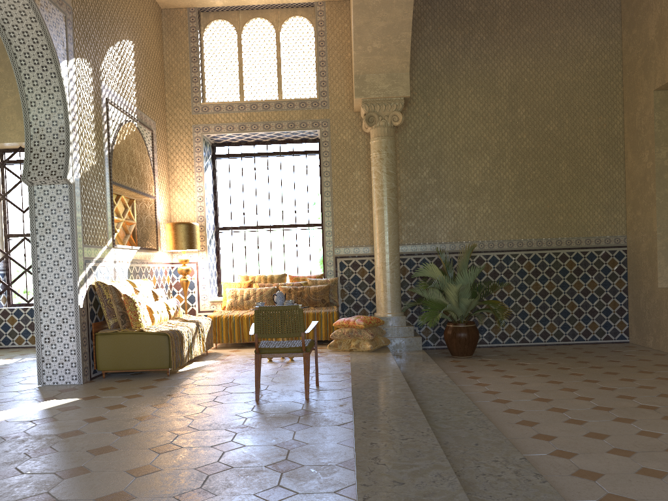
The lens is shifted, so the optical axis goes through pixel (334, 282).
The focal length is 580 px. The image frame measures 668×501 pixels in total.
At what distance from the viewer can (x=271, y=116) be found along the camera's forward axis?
45.2 ft

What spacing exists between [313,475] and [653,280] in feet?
35.2

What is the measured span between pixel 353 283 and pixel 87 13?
25.2 feet

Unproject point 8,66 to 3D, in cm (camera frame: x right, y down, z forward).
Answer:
(-781, -520, 1387)

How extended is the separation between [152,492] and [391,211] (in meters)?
9.41

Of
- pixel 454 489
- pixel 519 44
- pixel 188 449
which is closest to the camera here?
pixel 454 489

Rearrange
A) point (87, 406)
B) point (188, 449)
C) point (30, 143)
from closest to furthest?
point (188, 449), point (87, 406), point (30, 143)

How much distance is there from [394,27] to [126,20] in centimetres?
537

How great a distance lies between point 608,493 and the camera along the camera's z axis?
4973mm

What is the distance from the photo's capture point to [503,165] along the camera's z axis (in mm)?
13679

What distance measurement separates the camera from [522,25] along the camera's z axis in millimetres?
13587

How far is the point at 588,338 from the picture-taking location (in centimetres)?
1374

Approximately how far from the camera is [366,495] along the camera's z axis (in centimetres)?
419

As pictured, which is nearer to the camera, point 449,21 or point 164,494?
point 164,494

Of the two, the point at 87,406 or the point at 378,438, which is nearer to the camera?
the point at 378,438

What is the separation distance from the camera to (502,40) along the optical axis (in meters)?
13.6

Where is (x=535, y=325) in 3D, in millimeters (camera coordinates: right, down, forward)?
(4809, 1010, 13758)

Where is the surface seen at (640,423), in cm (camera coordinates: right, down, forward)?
(375, 171, 705)

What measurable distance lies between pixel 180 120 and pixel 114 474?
10692 mm

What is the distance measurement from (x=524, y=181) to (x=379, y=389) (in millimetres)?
8028

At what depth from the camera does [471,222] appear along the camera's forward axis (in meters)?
13.7

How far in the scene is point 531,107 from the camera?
536 inches

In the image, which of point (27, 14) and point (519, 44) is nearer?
point (27, 14)
